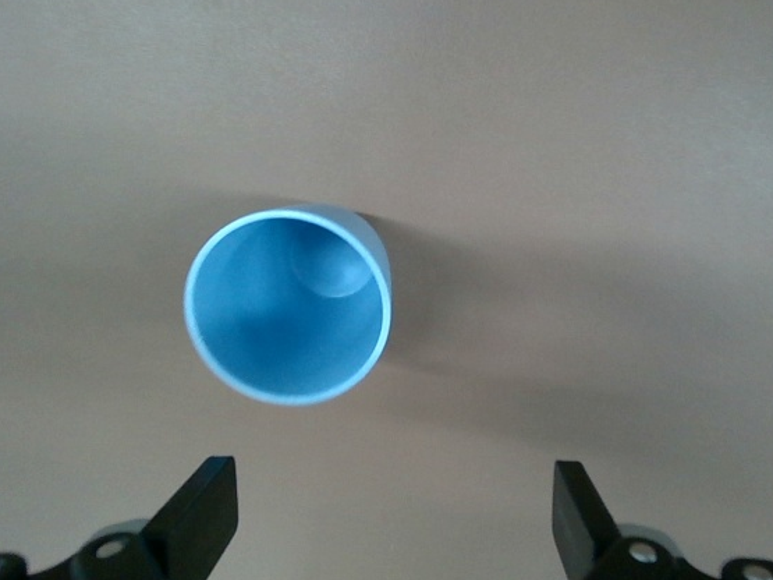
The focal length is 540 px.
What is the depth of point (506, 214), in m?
0.301
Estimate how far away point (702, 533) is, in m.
0.350
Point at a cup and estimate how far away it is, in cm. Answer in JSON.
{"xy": [287, 290], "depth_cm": 28.7}
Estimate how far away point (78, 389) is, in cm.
32.2
